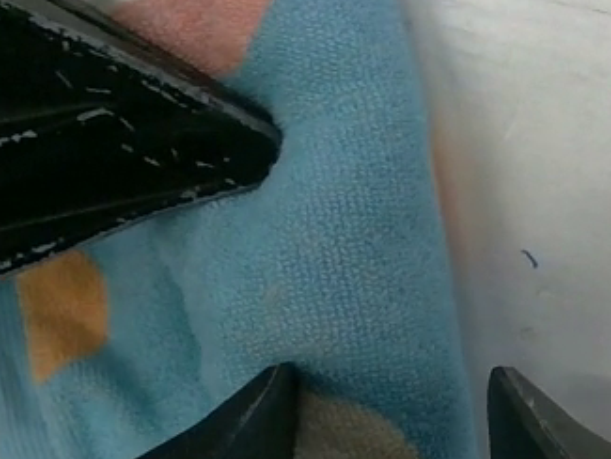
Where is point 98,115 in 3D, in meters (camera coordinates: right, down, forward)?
(-0.038, -0.021, 0.146)

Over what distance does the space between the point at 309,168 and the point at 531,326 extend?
0.213ft

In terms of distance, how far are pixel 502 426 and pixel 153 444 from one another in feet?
0.292

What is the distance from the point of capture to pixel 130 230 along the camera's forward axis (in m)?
0.186

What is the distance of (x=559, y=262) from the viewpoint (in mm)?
164

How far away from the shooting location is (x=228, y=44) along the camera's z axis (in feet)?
0.509

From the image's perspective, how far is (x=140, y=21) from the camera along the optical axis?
15.9 centimetres

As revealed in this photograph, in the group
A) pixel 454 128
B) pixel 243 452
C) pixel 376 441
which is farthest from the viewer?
pixel 454 128

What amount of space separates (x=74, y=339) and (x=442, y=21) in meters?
0.118

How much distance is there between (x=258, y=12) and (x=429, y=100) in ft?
0.155

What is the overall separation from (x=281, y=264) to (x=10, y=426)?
9.1 cm

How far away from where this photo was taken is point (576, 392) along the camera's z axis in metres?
0.165

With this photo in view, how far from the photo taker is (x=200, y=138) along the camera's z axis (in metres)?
0.153

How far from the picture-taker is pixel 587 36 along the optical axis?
0.158m

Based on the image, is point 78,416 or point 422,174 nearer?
point 422,174

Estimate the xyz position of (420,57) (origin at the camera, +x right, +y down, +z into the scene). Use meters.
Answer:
(0.027, -0.040, 0.176)

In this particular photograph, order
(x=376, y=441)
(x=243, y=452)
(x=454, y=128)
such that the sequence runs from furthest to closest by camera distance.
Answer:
(x=454, y=128), (x=376, y=441), (x=243, y=452)

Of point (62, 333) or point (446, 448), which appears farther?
point (62, 333)

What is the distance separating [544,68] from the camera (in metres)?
0.163

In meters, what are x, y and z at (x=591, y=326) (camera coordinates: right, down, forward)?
(0.065, 0.022, 0.162)

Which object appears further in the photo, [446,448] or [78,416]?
[78,416]

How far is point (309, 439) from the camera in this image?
14.9 centimetres

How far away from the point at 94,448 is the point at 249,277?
0.066 metres
